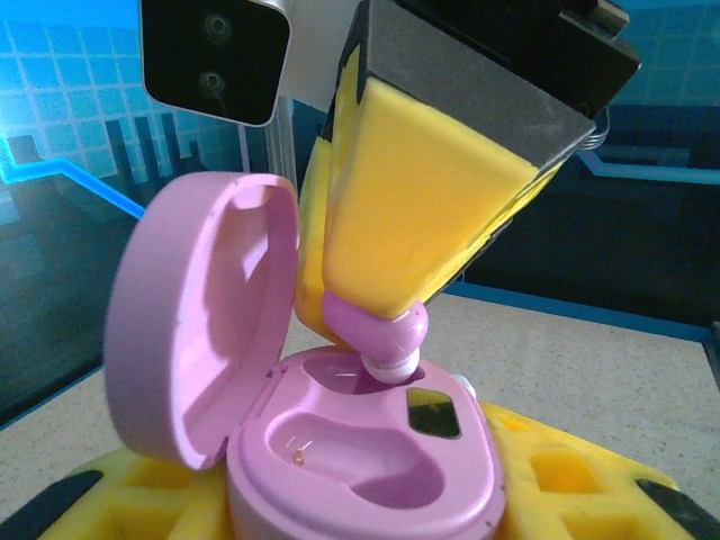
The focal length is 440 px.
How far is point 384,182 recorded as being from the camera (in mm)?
71

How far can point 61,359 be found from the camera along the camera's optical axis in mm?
546

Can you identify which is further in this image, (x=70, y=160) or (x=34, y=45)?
(x=70, y=160)

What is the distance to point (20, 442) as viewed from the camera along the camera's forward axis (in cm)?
45.7

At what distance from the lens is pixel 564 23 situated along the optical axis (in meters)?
0.10

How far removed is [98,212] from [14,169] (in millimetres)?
103

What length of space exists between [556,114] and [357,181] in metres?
0.04

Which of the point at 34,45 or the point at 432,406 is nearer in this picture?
the point at 432,406

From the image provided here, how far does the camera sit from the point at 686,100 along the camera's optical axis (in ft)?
1.79

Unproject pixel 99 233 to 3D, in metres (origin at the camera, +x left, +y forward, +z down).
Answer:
(0.338, 0.565, -0.047)

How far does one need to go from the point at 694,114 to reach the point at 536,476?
665 millimetres

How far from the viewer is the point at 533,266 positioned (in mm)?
714

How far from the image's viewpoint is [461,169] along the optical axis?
6.9cm

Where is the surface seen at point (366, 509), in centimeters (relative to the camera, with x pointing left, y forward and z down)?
(-0.1, 5.5, 3.0)

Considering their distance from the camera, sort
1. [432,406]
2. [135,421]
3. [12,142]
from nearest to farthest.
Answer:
1. [135,421]
2. [432,406]
3. [12,142]

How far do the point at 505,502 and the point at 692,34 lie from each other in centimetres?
67.3

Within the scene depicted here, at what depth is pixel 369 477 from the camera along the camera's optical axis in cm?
6.5

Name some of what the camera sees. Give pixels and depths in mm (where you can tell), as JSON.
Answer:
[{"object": "pink earbud", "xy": [383, 332], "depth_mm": 77}, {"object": "raised lid", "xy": [191, 326]}, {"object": "pink case", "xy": [360, 461], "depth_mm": 67}]
